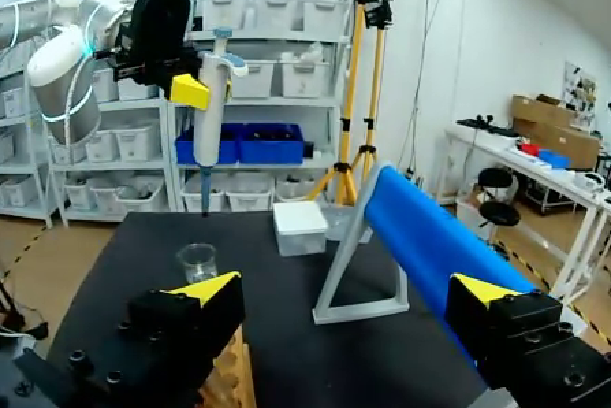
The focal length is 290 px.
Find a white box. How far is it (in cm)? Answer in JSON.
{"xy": [301, 225], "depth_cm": 59.0}
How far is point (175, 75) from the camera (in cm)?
22.3
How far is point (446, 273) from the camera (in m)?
0.206
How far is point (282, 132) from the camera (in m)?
2.136
